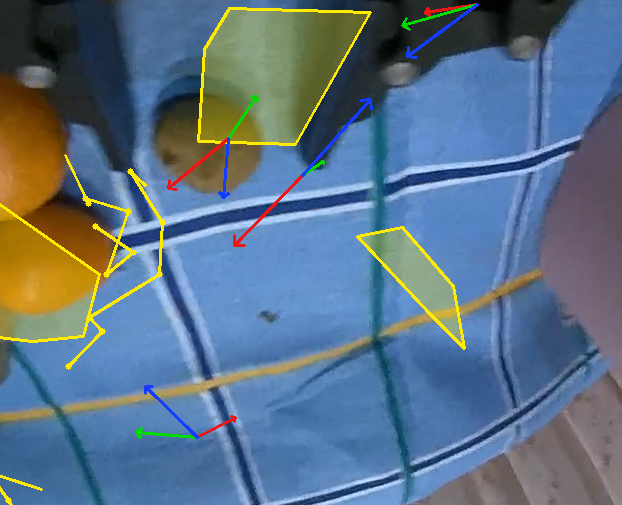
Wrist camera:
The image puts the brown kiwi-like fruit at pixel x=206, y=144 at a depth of 103 mm.
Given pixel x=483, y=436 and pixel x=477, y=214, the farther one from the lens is pixel x=483, y=436.
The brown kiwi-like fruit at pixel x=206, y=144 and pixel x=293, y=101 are 34 mm apart.
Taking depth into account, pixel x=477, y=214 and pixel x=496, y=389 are 109 mm apart.
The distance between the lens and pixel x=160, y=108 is 113 mm.
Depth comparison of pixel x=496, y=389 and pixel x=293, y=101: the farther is pixel x=496, y=389.
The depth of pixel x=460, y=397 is 217 mm.
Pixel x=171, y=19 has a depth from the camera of 98 mm.
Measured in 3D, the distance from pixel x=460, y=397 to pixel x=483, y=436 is 31 mm.
